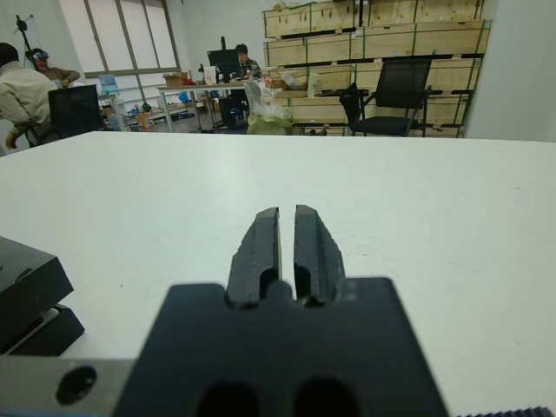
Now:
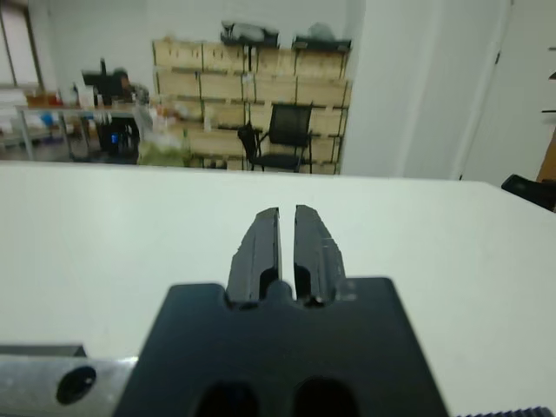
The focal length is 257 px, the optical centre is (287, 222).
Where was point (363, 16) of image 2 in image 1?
out of view
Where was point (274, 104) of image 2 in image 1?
[384, 61]
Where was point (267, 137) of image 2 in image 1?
[373, 100]
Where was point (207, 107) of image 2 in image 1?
[311, 73]
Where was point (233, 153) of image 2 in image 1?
[335, 120]
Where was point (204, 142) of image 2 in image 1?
[307, 110]
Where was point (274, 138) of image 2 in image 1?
[381, 100]
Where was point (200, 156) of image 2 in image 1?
[301, 125]
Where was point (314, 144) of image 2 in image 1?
[432, 104]
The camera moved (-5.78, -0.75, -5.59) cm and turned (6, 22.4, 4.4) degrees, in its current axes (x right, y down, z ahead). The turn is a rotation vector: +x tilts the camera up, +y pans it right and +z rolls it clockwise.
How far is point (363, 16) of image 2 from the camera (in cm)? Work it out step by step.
In image 1: out of view, so can't triangulate
Estimated depth: about 216.8 cm
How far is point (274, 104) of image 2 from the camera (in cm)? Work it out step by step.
In image 1: (384, 61)
Lens distortion: small
Without the rotation = (384, 61) rotated by (-6, -22.4, -4.4) degrees = (267, 101)
Parallax in x = 267 - 274 = -7 px, too small to triangulate
Estimated depth: about 240.1 cm
